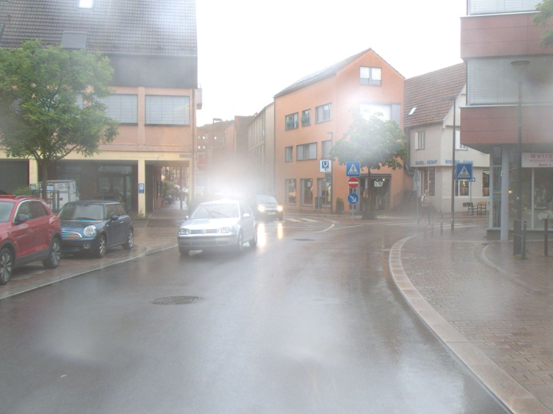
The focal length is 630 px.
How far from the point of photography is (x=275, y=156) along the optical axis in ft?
205

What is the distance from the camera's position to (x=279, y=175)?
6156 centimetres

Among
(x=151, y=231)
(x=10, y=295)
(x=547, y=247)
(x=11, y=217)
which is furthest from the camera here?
(x=151, y=231)

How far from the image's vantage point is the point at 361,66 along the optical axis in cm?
4951

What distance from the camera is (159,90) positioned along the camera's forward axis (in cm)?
3448

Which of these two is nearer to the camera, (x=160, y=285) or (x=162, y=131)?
(x=160, y=285)

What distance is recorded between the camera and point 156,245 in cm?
2103

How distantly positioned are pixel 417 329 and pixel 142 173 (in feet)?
93.6

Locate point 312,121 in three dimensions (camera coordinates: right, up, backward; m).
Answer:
(3.08, 6.95, -53.47)

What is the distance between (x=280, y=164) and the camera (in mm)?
61271

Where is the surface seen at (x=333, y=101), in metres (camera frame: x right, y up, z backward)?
(4.46, 7.90, -49.55)

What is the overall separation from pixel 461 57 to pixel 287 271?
12227 mm

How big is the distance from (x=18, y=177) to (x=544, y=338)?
35.7 metres

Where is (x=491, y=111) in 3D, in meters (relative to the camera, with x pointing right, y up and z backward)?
(7.41, 3.14, -21.43)

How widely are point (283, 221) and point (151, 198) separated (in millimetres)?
10979

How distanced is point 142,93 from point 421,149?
24528 millimetres

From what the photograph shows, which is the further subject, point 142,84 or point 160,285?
point 142,84

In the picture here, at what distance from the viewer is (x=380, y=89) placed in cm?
5017

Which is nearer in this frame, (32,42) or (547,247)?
(547,247)

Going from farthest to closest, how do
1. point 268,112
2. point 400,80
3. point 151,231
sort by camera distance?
1. point 268,112
2. point 400,80
3. point 151,231

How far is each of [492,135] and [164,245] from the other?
458 inches

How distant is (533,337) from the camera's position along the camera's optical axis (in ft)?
22.7

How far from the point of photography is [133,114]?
3441 centimetres
